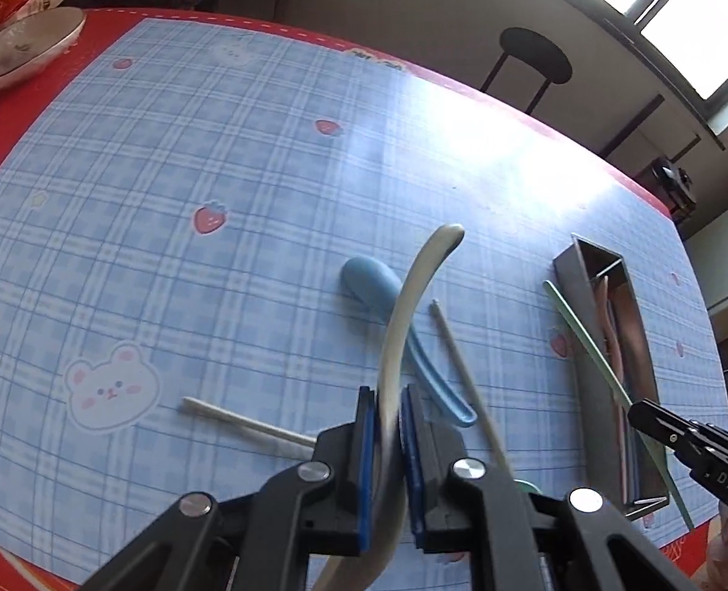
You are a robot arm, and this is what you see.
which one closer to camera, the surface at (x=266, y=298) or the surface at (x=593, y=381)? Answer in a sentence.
The surface at (x=266, y=298) is nearer the lens.
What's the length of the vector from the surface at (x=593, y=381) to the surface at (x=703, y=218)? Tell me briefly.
2.183 metres or so.
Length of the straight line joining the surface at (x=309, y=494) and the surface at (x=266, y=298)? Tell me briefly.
About 0.198 metres, straight-line.
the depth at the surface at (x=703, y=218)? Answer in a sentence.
I'd say 1.487 metres.
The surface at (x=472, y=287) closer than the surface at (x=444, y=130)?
yes
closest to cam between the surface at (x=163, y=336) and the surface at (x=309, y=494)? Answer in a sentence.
The surface at (x=309, y=494) is closer.
